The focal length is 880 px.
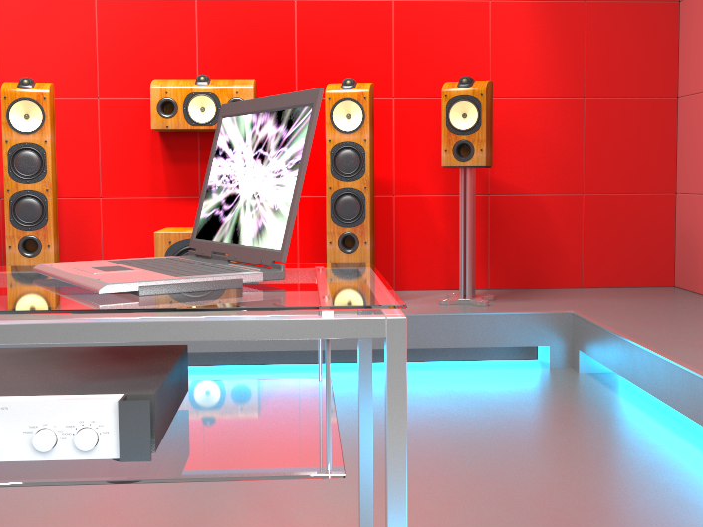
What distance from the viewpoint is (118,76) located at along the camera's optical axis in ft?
14.5

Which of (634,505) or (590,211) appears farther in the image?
(590,211)

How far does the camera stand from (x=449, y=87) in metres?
4.02

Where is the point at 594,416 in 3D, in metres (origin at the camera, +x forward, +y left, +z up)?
(3.12, -0.86, -0.54)

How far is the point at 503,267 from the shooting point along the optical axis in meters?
4.64

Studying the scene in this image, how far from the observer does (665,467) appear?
2.57m

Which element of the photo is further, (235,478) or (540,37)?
(540,37)

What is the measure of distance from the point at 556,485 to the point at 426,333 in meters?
1.47

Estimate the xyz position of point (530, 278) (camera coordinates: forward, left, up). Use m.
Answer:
(4.65, -0.94, -0.08)

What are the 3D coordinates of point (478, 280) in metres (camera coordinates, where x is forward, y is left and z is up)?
(4.64, -0.67, -0.09)

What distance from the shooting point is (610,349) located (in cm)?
340

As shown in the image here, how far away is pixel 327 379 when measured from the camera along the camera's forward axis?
1094mm

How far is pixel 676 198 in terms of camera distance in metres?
4.65

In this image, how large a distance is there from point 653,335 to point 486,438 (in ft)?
2.81

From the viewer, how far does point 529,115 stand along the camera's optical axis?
15.0 feet

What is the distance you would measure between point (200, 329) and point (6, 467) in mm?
321

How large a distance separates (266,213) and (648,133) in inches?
147

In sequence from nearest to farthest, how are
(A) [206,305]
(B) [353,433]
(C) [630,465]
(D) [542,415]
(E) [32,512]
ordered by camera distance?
1. (A) [206,305]
2. (E) [32,512]
3. (C) [630,465]
4. (B) [353,433]
5. (D) [542,415]

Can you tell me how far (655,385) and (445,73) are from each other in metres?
2.15

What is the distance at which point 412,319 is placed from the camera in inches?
151

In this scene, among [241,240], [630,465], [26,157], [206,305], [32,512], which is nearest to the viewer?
[206,305]

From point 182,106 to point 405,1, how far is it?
1262 millimetres

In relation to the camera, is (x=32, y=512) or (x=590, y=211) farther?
(x=590, y=211)
